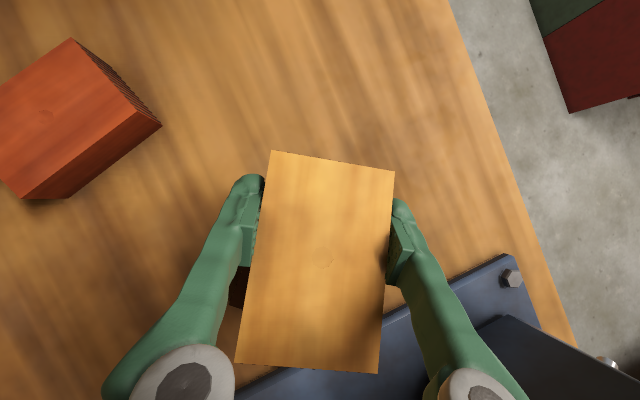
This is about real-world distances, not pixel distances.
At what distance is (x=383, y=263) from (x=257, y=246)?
0.057 m

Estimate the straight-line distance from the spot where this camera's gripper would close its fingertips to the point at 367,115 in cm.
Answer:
12.6

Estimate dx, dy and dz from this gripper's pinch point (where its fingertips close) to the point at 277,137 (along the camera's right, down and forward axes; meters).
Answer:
(-0.037, -0.059, 0.077)

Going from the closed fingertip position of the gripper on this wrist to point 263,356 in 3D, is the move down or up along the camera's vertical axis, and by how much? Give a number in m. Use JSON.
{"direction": "down", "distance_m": 0.057}

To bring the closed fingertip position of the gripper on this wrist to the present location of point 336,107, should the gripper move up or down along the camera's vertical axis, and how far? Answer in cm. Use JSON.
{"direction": "up", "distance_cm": 8.7}

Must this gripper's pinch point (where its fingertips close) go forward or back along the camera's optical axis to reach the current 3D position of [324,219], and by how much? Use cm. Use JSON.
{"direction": "back", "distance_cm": 2.2}

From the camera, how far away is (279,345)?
0.103 m

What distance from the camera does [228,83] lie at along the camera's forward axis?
20.7 centimetres

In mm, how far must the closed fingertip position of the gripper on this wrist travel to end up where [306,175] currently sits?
28

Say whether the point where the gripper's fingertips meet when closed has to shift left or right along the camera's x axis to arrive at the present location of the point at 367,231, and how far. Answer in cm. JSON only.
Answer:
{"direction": "right", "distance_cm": 2.1}

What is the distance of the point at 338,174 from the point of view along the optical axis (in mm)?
117

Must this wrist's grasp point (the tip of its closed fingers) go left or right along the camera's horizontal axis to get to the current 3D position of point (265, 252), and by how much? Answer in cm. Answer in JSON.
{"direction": "left", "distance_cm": 2.5}

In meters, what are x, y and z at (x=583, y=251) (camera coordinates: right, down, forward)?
(1.355, 0.265, 1.285)

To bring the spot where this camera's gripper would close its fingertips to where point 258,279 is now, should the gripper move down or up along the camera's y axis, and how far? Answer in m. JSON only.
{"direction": "down", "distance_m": 0.027}

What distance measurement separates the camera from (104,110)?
0.163 m

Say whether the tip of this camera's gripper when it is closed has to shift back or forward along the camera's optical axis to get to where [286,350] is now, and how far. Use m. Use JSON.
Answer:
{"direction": "back", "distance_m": 0.033}

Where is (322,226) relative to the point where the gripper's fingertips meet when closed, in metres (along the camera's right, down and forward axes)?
(0.000, 0.006, -0.023)

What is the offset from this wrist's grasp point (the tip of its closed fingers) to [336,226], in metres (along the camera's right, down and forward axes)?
(0.006, 0.006, -0.022)

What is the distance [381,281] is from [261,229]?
0.058 metres

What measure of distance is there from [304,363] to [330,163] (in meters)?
0.087
